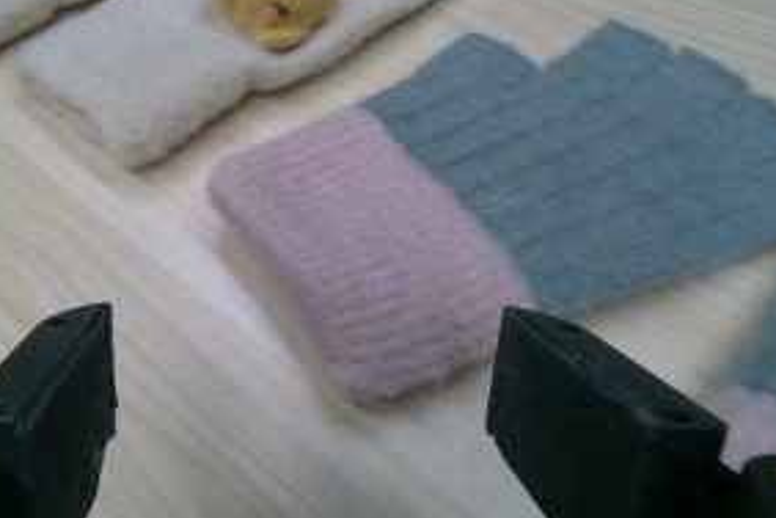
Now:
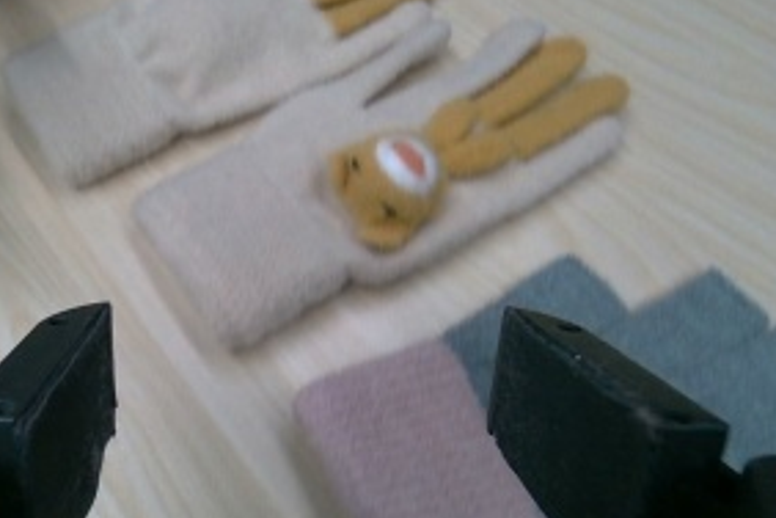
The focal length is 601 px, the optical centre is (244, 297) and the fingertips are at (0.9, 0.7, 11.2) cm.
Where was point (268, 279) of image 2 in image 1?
[165, 83]
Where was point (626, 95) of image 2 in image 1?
out of view
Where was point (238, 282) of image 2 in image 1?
[133, 89]
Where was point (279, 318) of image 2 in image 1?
[183, 127]
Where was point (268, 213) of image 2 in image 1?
[158, 37]
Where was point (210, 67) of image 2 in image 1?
out of view
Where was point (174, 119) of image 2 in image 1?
out of view
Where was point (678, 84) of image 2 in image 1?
out of view
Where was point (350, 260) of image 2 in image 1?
[249, 61]
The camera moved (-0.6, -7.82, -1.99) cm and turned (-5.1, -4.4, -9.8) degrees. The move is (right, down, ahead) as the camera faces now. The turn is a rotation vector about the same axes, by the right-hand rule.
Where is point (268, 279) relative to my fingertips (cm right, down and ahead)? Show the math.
Match in image 1: (165, 83)
Lens distortion: small
With the camera's turn undone = (165, 83) rotated by (5.1, 4.4, 9.8) degrees = (253, 15)
Shift in y = 15 - 279 = -264 px
Pixels from centre = 15 - 297 = -282 px
Depth = (focal length × move down - pixels from centre × move ahead) / shift = (601 × (-7.82) - (-282) × (-1.99)) / (-264) = (-4699.82 - 561.18) / (-264) = -5261 / (-264) = 19.9 cm
Right of the camera = (x - centre x) × depth / focal length = (268 - 244) × 19.9 / 601 = 0.8 cm
Down from the camera = (y - centre y) × depth / focal length = (279 - 297) × 19.9 / 601 = -0.6 cm
Offset = (right, down, depth) - fingertips = (0.8, -0.6, 19.9) - (0.9, 0.7, 11.2) = (-0.1, -1.3, 8.7) cm
Between the fingers? no
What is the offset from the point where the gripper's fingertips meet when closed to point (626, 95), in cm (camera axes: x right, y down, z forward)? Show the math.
Match in image 1: out of view, so can't triangulate
Depth by eye ≈ 23.7 cm
Right of the camera ≈ 15.2 cm
Down from the camera ≈ -8.1 cm
Offset = (right, down, depth) - fingertips = (15.2, -8.1, 23.7) - (0.9, 0.7, 11.2) = (14.3, -8.8, 12.5) cm
Between the fingers? no
